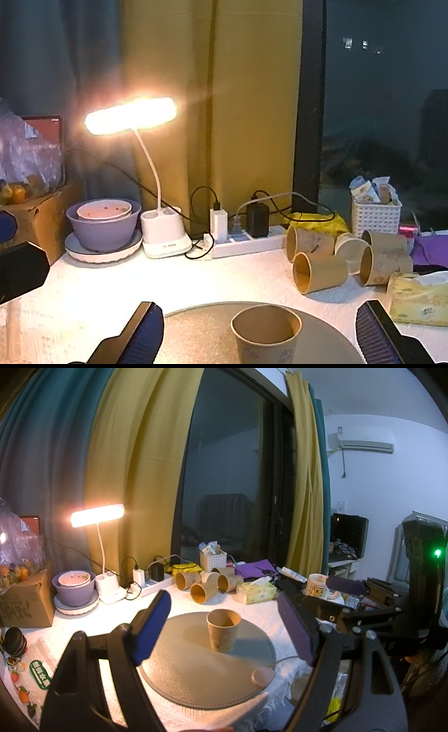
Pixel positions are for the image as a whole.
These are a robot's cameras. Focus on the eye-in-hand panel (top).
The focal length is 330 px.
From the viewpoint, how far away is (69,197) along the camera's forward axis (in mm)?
684

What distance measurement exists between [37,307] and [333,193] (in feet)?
2.296

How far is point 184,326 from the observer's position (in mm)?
434

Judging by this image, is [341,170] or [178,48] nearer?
[178,48]

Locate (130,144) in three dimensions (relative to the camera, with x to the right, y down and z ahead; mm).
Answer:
(-204, -82, 691)

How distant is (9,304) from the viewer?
1.477 feet

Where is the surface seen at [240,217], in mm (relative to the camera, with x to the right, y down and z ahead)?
(36, 78, 716)

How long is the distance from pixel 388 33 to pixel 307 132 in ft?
1.184

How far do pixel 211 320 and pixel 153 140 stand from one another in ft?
1.245

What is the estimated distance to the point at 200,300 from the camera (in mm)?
506

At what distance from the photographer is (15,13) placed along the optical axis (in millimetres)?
591

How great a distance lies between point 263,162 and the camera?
69.6 cm

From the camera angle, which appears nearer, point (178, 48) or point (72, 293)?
point (72, 293)

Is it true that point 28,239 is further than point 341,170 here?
No

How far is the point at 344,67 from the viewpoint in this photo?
2.364ft

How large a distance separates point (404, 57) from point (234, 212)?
60.5cm

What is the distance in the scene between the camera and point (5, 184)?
0.557m

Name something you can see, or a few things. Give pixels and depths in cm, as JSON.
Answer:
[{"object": "lit desk lamp", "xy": [130, 116], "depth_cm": 53.3}]
